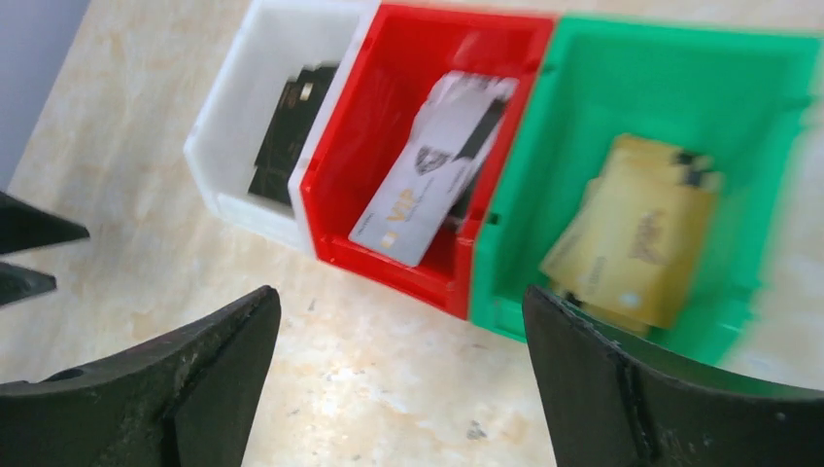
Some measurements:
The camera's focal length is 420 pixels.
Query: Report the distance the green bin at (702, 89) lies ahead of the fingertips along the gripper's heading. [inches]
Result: Around 4.8 inches
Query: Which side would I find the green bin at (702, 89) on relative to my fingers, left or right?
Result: Right
